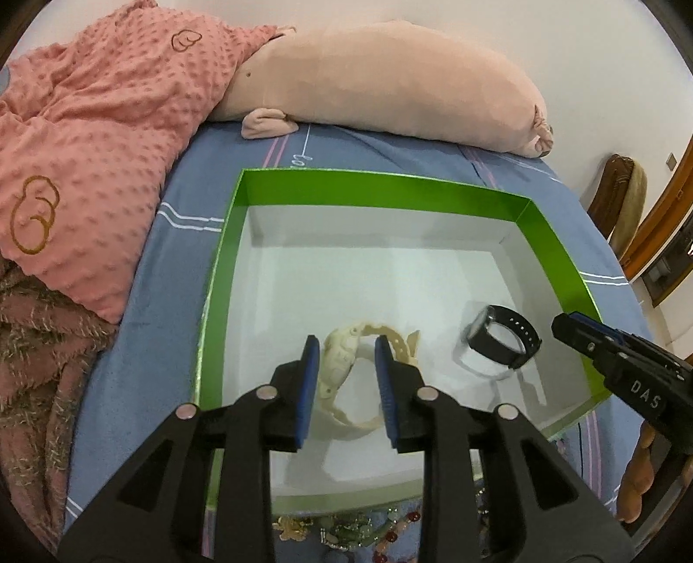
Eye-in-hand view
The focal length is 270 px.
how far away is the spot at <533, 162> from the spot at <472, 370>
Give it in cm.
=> 60.3 cm
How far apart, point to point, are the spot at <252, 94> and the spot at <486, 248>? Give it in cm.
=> 39.1 cm
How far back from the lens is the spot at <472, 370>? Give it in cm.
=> 18.8 cm
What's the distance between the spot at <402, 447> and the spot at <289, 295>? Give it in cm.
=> 15.7 cm
